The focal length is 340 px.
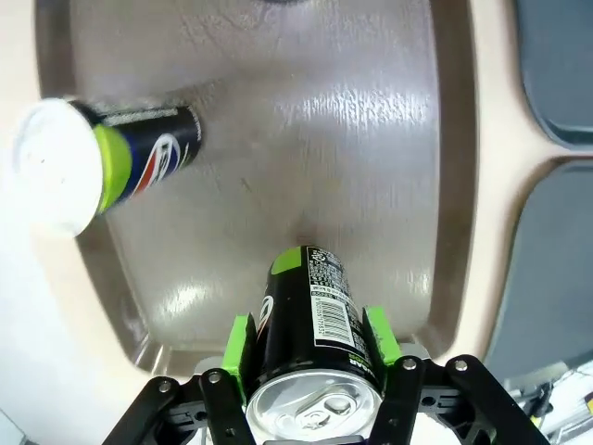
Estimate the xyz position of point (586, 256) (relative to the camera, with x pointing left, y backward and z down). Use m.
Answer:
(-0.281, -0.236, 0.028)

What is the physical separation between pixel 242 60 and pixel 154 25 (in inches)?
2.62

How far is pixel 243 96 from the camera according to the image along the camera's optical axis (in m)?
0.197

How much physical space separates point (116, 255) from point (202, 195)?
96mm

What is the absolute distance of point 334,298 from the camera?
0.459ft

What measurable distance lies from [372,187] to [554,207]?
0.163m

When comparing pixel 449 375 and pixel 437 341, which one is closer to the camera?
pixel 449 375

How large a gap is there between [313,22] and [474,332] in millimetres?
285

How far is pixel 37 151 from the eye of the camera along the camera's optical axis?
0.096m

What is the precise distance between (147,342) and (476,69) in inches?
13.25

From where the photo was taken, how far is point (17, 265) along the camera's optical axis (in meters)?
0.265

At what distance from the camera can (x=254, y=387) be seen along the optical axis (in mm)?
100

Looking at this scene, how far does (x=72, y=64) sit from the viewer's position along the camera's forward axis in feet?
0.603

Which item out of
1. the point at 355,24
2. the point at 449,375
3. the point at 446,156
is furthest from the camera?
the point at 446,156

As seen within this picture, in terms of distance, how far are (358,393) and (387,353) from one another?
0.018 meters

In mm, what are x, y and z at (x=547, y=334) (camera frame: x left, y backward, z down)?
(-269, -274, 115)

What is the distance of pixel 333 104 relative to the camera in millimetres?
197

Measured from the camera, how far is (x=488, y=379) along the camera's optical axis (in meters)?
0.084

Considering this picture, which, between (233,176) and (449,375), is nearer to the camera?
(449,375)

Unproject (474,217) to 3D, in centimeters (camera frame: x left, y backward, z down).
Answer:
(-11.8, -20.1, -0.6)

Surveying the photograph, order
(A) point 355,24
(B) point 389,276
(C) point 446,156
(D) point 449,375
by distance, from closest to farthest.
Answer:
(D) point 449,375 → (A) point 355,24 → (C) point 446,156 → (B) point 389,276

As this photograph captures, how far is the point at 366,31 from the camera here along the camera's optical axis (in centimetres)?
17.8

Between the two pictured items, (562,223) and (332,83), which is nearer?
(332,83)
